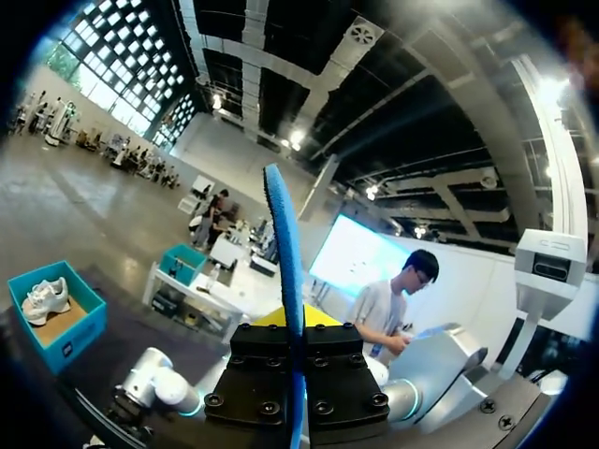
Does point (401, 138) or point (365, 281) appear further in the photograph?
point (401, 138)

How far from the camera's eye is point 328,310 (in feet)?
12.369

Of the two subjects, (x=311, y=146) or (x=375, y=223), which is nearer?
(x=311, y=146)

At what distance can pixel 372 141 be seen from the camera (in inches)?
194.57

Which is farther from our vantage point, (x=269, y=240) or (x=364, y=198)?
(x=364, y=198)

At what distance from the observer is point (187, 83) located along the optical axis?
18.702 ft

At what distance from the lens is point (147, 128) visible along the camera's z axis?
551.6 cm

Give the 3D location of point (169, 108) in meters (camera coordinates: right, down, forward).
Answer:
(-5.439, -5.154, 5.926)

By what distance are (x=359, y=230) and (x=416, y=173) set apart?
174.12 inches

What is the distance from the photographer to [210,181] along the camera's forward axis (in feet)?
22.095

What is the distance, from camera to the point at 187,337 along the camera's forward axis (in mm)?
743

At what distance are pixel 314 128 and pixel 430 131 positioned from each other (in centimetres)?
358.0

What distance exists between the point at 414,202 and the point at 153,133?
10513 mm

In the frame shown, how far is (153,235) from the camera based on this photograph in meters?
3.373

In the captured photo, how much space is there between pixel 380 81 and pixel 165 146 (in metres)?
8.233

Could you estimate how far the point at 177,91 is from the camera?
5734mm

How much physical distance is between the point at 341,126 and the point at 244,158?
398.4cm

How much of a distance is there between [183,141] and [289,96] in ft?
16.253

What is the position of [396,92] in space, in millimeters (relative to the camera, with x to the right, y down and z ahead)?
(2138, -2977, 3141)

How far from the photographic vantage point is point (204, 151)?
6.992m

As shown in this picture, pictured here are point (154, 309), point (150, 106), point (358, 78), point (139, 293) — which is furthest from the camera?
point (150, 106)

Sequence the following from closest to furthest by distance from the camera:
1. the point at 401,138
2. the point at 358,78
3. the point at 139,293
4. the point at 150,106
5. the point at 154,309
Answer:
1. the point at 154,309
2. the point at 139,293
3. the point at 358,78
4. the point at 401,138
5. the point at 150,106

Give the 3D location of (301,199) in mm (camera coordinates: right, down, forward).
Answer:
(151, -1119, 7473)
